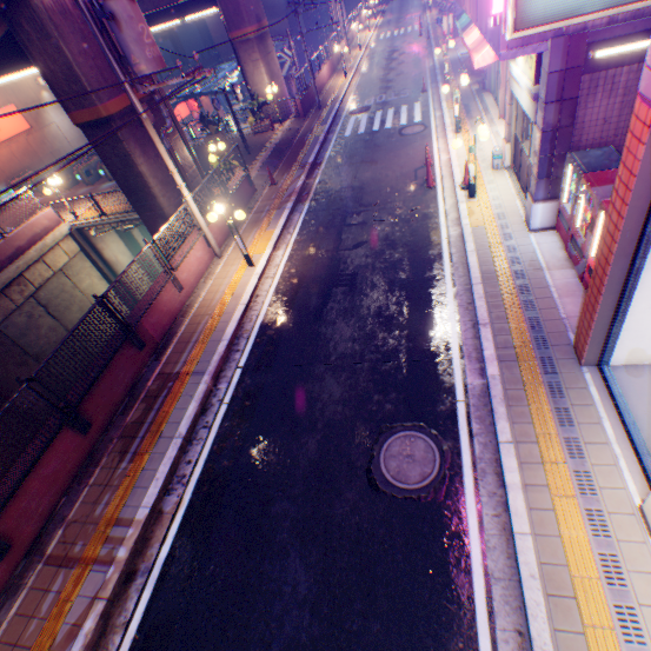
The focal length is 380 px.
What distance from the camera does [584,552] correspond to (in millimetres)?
5031

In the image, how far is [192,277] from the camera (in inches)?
477

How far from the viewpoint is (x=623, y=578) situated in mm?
4751

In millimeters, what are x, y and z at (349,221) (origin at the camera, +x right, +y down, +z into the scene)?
(865, -3715, 13216)

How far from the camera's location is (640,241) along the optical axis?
487 cm

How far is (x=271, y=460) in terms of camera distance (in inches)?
296

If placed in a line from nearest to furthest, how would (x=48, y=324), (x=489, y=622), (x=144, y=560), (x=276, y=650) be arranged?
(x=489, y=622)
(x=276, y=650)
(x=144, y=560)
(x=48, y=324)

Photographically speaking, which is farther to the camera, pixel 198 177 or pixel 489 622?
pixel 198 177

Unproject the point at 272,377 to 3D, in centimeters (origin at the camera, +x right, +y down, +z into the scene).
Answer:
(-123, 120, 903)

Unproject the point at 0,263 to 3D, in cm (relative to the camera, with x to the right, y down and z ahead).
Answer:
(-1406, -276, 1693)

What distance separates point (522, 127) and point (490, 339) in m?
7.05

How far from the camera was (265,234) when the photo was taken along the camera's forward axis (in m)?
13.7

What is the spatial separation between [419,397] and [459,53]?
28.5 m

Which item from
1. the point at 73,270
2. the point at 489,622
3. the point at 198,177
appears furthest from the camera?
the point at 73,270

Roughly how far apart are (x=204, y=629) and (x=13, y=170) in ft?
100.0

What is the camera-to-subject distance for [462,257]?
10207 millimetres

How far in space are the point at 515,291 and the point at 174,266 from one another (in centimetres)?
953

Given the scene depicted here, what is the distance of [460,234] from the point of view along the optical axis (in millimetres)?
10930

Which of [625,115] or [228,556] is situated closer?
[228,556]

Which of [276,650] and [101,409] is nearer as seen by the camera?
[276,650]

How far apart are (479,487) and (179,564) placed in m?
5.16

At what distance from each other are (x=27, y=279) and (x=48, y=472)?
13.9 m

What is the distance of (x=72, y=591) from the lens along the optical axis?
6.63 m
